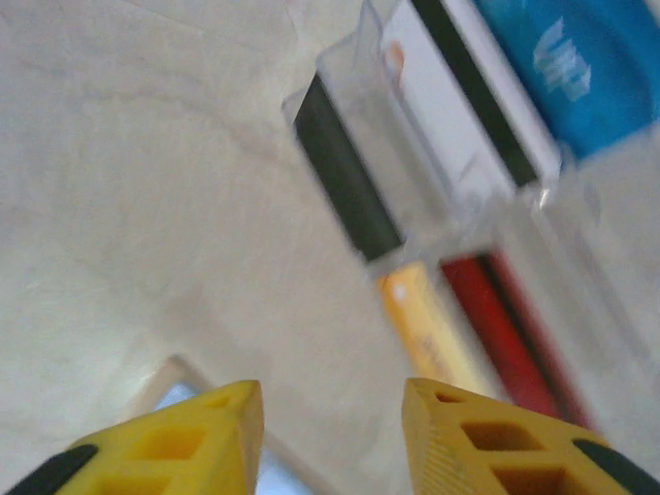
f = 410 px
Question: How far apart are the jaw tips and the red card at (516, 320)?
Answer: ~0.093 m

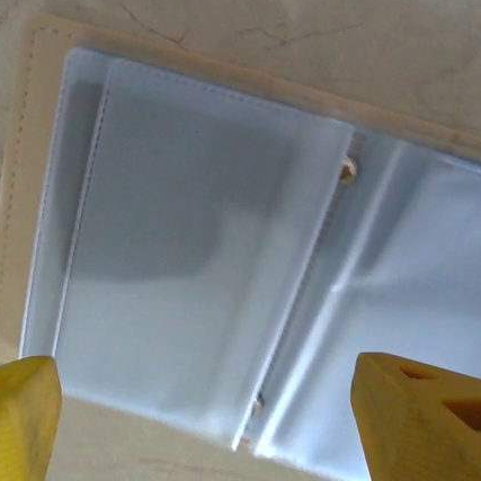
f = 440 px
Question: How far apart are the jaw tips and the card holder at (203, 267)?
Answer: ~0.028 m

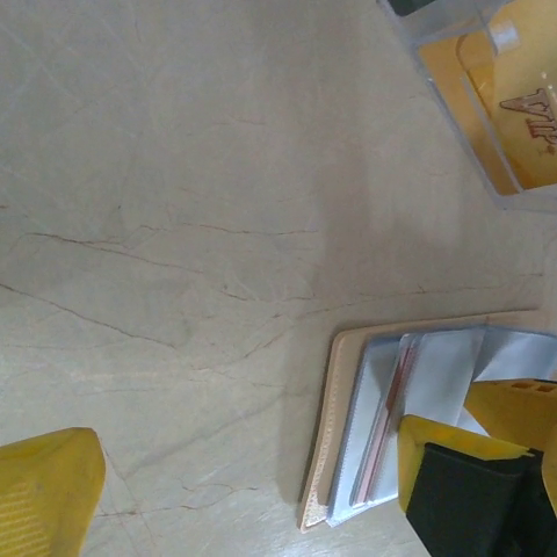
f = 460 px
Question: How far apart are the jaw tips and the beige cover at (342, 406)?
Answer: ~0.112 m

